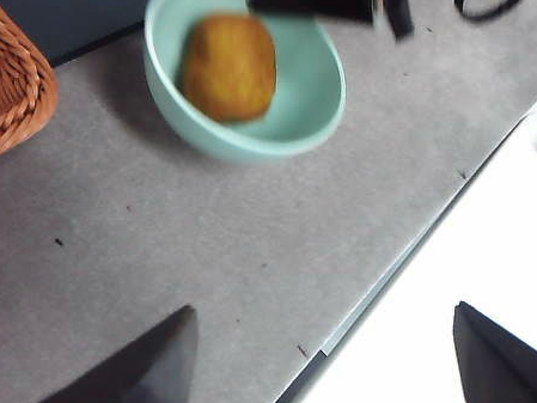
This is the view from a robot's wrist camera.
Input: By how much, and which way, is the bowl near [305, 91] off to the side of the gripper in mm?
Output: left by 17
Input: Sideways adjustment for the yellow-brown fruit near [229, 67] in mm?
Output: left by 63
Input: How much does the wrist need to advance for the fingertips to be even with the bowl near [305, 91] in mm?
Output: 289
